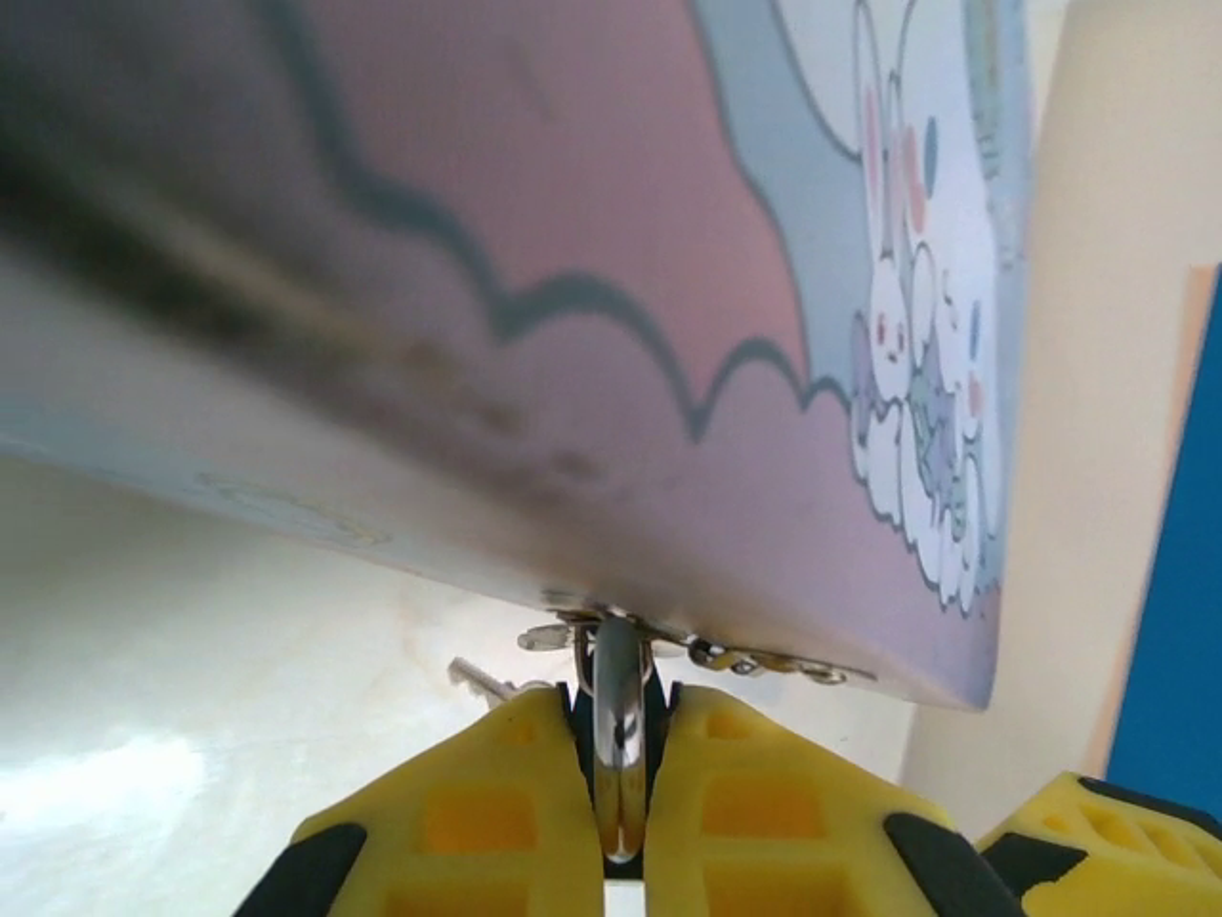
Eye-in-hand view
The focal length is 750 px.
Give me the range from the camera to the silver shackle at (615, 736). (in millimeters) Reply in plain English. The z-distance from the camera to the silver shackle at (615, 736) is 72 mm.
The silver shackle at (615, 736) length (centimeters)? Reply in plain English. Judging from the image, the silver shackle at (615, 736) is about 2.3 cm long.
